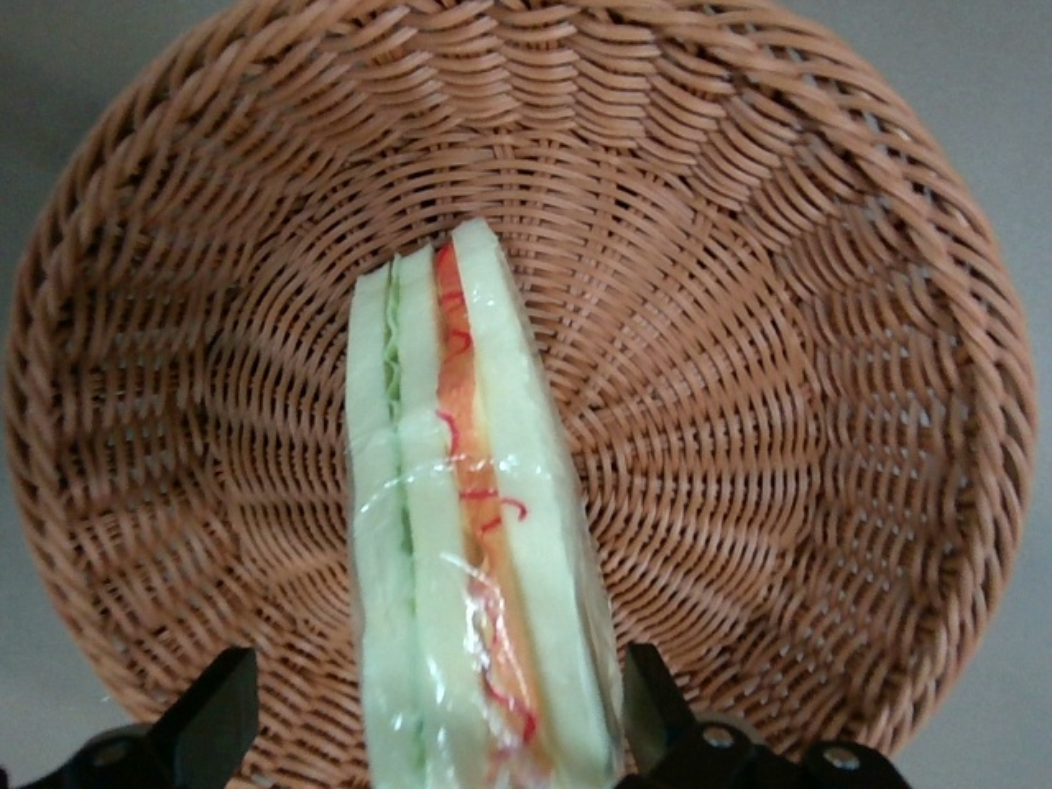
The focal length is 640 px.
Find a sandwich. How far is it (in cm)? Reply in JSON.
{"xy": [438, 730], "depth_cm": 12.9}
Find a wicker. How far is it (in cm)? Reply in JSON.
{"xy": [773, 329], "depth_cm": 20.4}
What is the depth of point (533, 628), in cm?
13.4
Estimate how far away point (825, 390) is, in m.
0.212
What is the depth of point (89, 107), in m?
0.206
